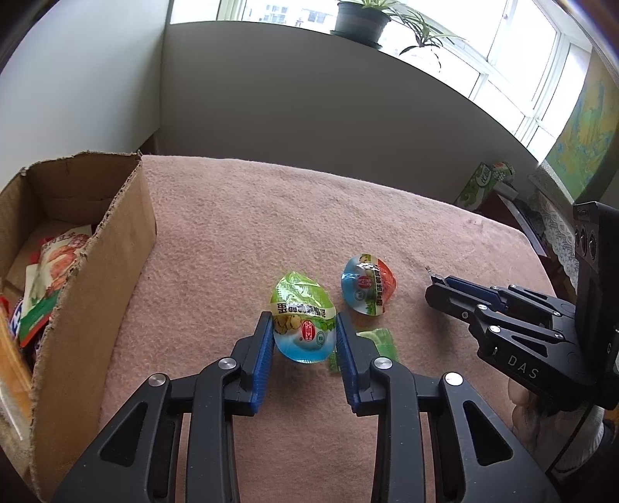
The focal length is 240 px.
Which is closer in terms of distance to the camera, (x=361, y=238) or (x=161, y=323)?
(x=161, y=323)

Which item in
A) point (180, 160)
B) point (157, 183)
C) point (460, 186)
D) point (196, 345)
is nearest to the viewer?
point (196, 345)

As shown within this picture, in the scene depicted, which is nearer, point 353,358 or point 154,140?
point 353,358

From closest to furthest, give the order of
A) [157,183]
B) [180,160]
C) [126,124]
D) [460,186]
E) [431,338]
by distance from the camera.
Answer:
[431,338] < [157,183] < [180,160] < [126,124] < [460,186]

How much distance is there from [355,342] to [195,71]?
2.212 ft

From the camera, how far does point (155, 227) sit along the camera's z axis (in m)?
0.143

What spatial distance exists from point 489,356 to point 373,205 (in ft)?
0.599

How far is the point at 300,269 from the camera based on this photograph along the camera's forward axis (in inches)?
6.40

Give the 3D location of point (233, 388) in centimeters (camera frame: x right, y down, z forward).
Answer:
(-2.4, 4.4, 6.9)

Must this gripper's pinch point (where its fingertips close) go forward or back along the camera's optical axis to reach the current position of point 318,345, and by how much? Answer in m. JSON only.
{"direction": "back", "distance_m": 0.026}

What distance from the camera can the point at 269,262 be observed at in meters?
0.160

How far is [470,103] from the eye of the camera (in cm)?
50.5

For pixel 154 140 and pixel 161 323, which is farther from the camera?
pixel 154 140

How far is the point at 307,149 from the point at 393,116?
10.90 inches

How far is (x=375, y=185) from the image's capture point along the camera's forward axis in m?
0.262

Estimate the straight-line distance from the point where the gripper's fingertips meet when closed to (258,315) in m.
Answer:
0.027

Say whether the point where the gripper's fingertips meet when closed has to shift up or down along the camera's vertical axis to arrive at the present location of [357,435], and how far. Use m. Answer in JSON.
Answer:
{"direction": "down", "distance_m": 0.062}

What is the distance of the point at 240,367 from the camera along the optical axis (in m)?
0.076

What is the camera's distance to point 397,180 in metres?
0.751

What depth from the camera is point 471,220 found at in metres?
0.286

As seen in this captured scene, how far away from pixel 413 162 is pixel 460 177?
0.244m

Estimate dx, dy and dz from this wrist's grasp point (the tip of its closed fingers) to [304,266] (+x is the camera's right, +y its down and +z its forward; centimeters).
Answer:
(-0.1, -2.8, 3.4)

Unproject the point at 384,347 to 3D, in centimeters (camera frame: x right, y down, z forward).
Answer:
(4.8, 5.5, 13.3)

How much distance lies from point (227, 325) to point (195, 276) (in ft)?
0.128

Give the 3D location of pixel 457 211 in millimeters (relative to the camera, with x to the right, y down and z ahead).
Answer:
(219, -66, 289)

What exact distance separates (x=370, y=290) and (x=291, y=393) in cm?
7.8

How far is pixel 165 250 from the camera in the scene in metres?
0.144
